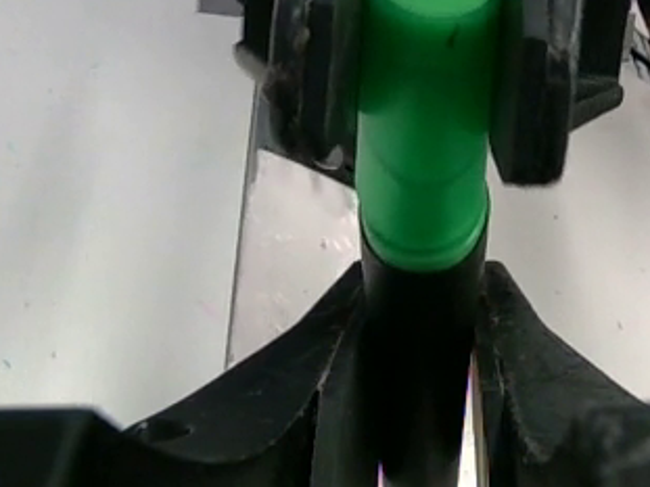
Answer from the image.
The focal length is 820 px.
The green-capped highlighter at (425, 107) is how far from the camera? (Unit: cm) Somewhere near 8.7 cm.
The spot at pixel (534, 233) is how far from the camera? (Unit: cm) Somewhere near 63.7 cm.
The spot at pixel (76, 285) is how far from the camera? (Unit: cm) Somewhere near 38.7 cm.
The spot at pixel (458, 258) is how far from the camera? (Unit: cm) Somewhere near 10.9 cm.
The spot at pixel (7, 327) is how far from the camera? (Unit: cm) Somewhere near 36.0 cm.
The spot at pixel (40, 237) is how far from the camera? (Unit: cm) Somewhere near 38.9 cm.
